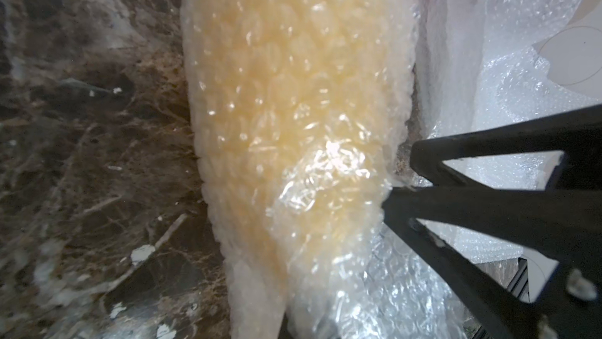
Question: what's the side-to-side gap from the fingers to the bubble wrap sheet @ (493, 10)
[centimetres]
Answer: 16.8 cm to the right, more or less.

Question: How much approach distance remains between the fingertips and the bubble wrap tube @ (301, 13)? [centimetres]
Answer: It's 1.5 cm.

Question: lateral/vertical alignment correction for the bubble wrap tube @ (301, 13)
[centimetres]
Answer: Correction is 0.2 cm to the left and 9.0 cm up.

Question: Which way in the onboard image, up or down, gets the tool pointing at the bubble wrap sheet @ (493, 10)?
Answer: The gripper should go up.

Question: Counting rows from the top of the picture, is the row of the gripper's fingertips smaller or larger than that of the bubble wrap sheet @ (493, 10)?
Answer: The row number is larger for the gripper's fingertips.

